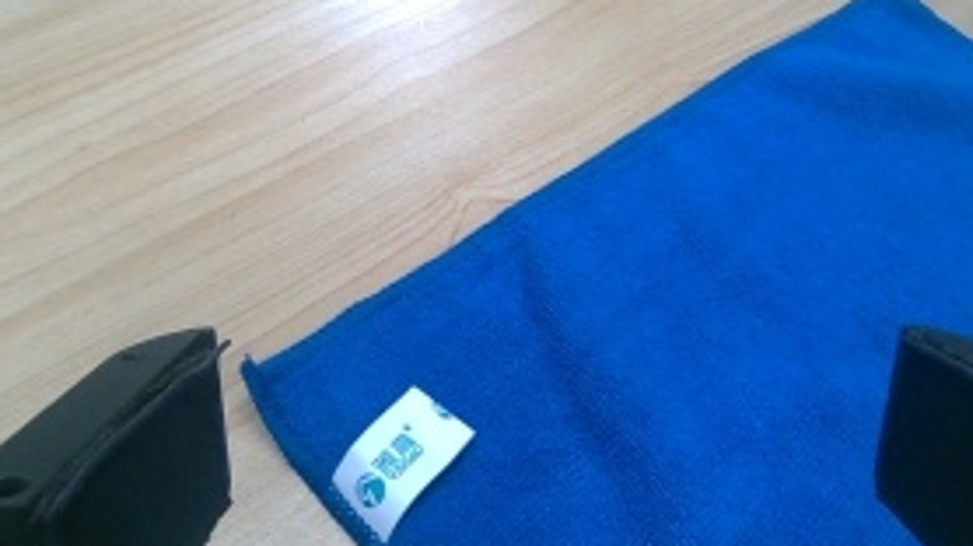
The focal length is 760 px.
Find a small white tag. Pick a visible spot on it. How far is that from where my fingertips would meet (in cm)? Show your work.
Where the fingertips would meet: pixel (534, 368), depth ≈ 11.4 cm
Small white tag: pixel (411, 446), depth ≈ 18.4 cm
Forward = object depth - fingertip depth = 18.4 - 11.4 = 7.0 cm
Right of the fingertips ≈ -2.4 cm
Down from the fingertips ≈ 2.3 cm
Straight-line distance = √(forward² + right² + down²) = √(7.0² + (-2.4)² + 2.3²) = 7.7 cm
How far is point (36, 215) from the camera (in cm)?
22.0
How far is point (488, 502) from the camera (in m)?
0.18
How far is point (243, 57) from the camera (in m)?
0.26
